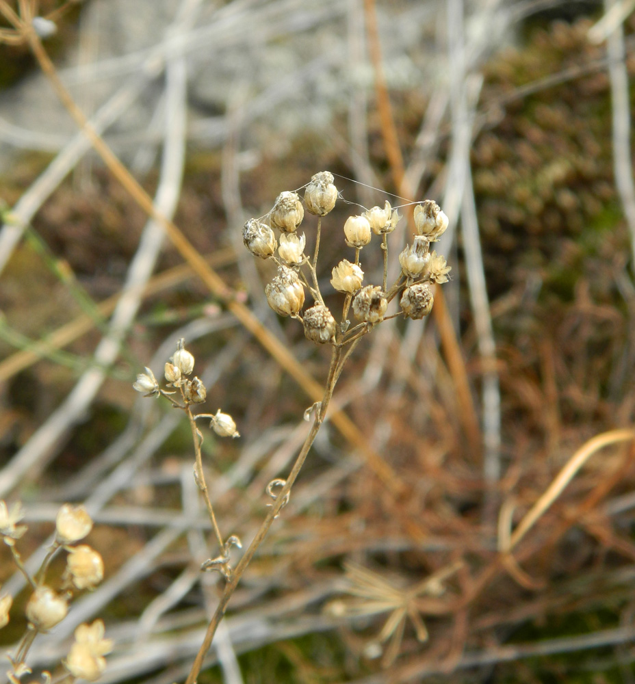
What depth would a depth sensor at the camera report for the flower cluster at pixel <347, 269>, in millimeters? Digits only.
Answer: 101
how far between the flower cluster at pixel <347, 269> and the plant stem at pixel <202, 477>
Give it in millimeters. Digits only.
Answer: 30
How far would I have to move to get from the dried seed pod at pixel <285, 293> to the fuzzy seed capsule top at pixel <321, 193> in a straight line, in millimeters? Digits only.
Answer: 13
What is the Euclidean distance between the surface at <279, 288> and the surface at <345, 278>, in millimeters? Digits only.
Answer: 8
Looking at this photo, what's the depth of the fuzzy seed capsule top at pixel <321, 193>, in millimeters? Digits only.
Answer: 104
